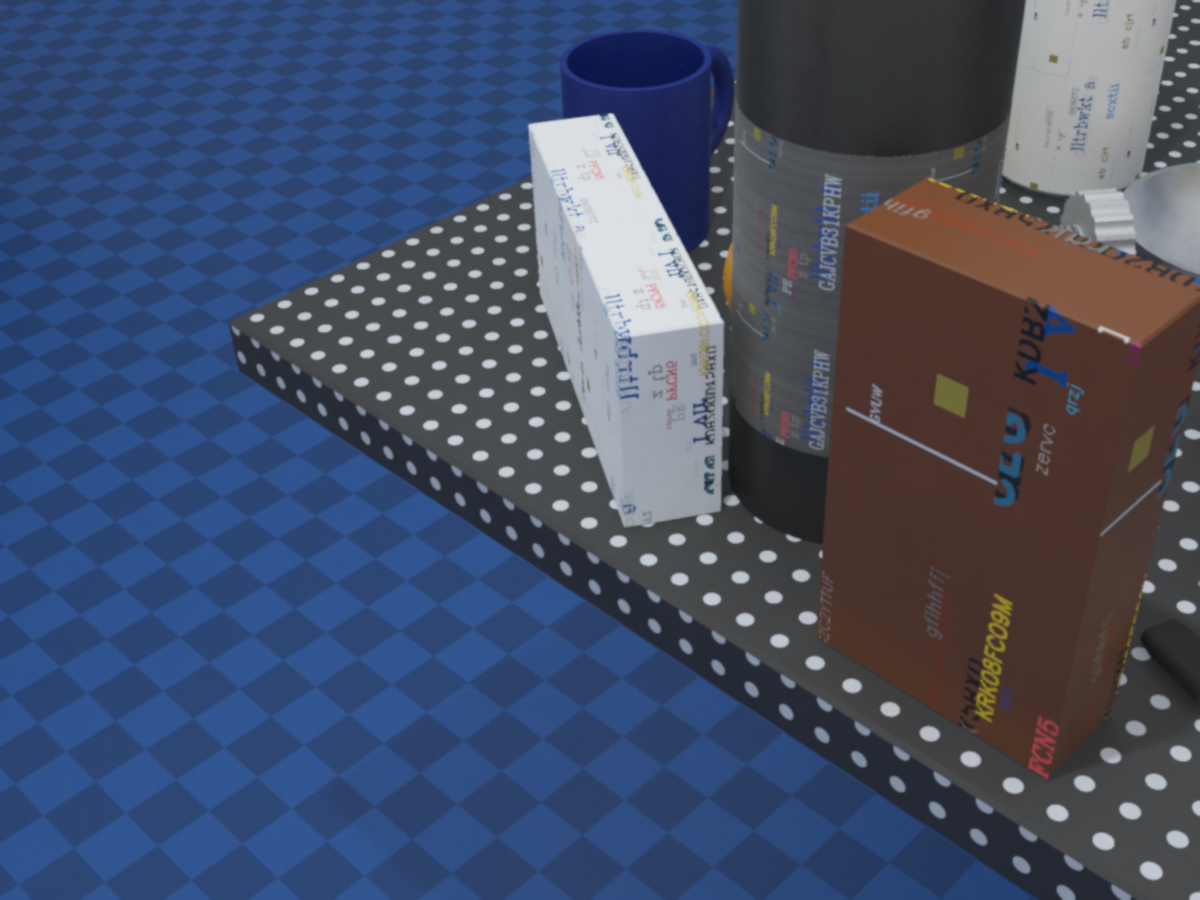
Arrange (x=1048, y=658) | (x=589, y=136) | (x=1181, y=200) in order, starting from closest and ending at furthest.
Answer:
(x=1048, y=658)
(x=589, y=136)
(x=1181, y=200)

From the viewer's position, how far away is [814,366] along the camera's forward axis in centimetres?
50.8

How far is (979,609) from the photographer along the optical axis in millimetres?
450

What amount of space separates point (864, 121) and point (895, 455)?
0.326 feet

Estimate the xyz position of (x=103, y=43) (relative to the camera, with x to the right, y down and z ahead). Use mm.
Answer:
(-866, -709, 2656)

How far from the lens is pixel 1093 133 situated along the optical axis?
0.723 metres

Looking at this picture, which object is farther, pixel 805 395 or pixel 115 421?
pixel 115 421

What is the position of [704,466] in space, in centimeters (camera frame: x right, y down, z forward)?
(3.8, 0.6, 55.4)

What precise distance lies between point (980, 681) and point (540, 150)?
288 mm

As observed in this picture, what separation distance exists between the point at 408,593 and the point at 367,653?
0.287ft

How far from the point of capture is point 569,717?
1369 millimetres

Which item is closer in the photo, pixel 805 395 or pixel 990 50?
pixel 990 50

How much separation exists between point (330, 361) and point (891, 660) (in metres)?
0.289

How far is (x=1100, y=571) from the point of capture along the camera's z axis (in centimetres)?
41.5

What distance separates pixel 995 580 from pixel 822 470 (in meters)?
0.104

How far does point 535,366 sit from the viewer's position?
0.650 meters

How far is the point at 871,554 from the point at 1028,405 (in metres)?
0.090

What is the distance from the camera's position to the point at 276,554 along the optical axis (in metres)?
1.561

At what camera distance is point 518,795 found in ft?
4.267

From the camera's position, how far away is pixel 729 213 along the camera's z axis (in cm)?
75.0

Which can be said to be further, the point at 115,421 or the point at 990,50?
the point at 115,421

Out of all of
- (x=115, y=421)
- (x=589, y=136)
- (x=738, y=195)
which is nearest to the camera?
(x=738, y=195)

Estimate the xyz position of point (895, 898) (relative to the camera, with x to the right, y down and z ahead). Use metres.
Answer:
(0.234, 0.355, 1.205)
